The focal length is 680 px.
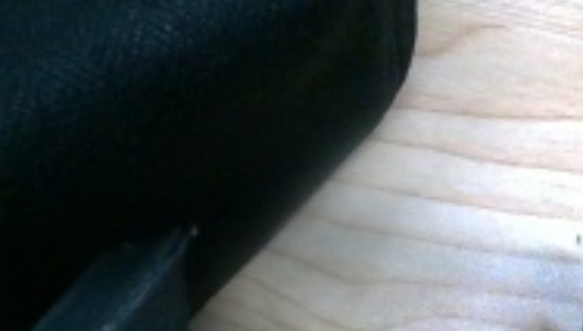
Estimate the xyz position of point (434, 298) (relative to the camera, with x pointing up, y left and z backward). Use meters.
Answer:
(-0.026, -0.028, -0.127)

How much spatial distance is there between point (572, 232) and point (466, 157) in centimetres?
2.7

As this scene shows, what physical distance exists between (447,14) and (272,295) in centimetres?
8.2

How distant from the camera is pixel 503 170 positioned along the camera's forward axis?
0.466ft

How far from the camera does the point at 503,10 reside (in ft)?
0.543

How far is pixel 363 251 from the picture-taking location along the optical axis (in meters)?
0.134

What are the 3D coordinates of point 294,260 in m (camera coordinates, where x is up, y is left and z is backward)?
(-0.019, -0.001, -0.133)

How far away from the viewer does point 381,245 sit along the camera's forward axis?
134 millimetres

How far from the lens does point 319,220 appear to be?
0.452 ft

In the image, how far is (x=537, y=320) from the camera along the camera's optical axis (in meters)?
0.124

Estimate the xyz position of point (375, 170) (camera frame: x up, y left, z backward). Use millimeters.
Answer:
(-1, -18, -144)

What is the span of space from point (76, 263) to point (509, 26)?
0.121m

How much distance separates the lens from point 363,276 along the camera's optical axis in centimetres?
13.0

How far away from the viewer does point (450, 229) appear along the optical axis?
0.135 m

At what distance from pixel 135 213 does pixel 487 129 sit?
0.090 meters

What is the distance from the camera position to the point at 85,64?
0.085 meters
